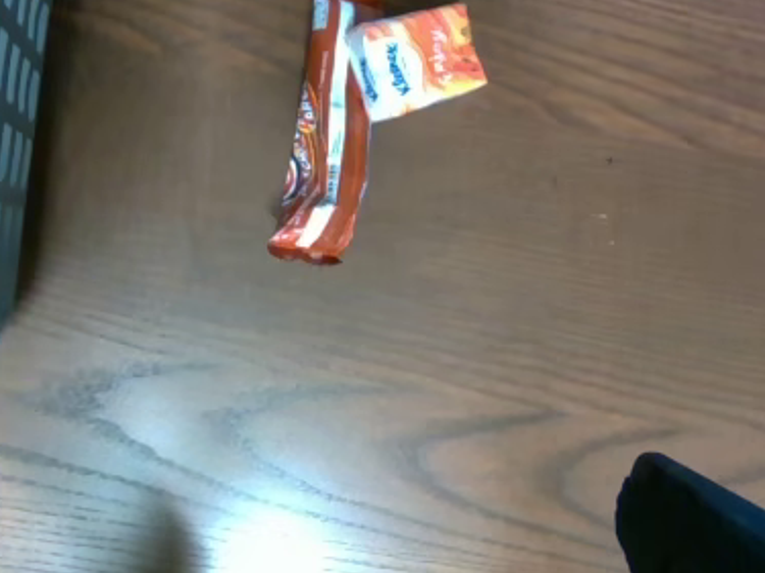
The camera is separated from the small orange packet located at (x=415, y=64) by thirty-six centimetres.
In this image, the depth of the brown snack bar located at (x=329, y=149) is roughly thirty-eight centimetres.
The real-world width of the small orange packet located at (x=415, y=64) is close to five centimetres.
